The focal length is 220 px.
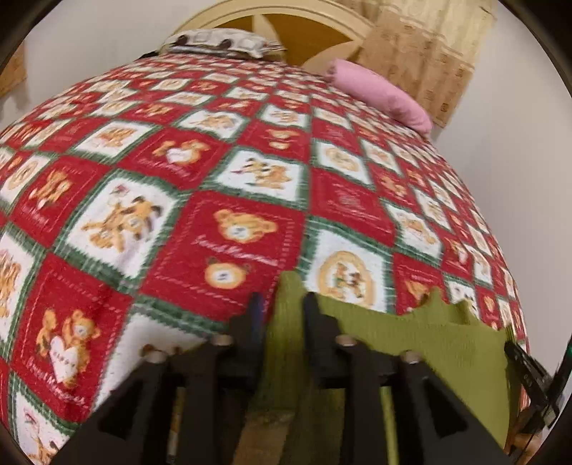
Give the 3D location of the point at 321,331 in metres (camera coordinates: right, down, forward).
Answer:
(0.018, 0.037, 0.086)

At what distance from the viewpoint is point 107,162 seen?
15.1 cm

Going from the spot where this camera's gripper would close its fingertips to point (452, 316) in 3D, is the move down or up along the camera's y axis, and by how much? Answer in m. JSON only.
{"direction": "down", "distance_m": 0.038}

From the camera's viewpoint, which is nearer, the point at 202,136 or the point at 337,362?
the point at 337,362

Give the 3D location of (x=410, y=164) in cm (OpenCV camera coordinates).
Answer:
(29.4, -17.8, 40.2)

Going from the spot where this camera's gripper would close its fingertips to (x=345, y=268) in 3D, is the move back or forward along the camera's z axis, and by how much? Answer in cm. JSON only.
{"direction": "forward", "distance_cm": 2.8}

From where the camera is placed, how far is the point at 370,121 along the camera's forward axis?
21.36 inches

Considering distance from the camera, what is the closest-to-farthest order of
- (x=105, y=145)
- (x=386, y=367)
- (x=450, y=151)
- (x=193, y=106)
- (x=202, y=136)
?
(x=386, y=367)
(x=105, y=145)
(x=202, y=136)
(x=193, y=106)
(x=450, y=151)

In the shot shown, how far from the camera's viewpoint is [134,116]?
0.700 ft

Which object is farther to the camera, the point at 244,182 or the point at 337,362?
the point at 244,182

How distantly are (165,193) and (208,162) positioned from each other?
0.194ft

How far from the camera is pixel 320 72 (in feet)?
3.367

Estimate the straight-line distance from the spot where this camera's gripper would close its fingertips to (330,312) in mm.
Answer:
33

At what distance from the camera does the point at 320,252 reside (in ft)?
0.514

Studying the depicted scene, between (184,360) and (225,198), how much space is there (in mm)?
126

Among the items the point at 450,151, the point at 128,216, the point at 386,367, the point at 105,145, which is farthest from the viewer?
the point at 450,151

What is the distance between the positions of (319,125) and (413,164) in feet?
0.811

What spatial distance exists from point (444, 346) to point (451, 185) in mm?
564

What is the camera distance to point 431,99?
37.32 inches

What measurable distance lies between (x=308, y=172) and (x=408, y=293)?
0.160 m

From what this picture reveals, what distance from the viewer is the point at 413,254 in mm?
197

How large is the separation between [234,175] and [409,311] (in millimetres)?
196

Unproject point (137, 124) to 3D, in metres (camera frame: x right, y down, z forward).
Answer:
(-0.177, -0.150, 0.201)

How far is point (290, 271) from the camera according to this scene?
133mm

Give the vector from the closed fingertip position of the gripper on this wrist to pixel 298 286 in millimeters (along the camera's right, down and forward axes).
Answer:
(12, -10, -4)

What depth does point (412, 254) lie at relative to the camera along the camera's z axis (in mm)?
197

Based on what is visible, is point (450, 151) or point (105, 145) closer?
point (105, 145)
